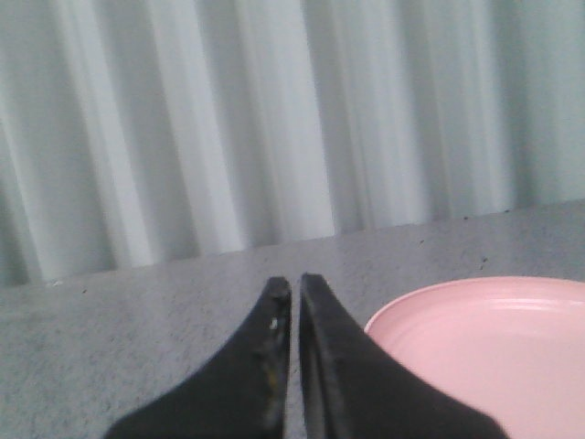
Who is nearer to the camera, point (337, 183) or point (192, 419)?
point (192, 419)
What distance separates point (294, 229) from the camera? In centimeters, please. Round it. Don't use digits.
seventy-four centimetres
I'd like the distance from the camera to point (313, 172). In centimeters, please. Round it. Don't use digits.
seventy-two centimetres
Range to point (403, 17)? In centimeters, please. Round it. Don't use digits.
sixty-seven centimetres
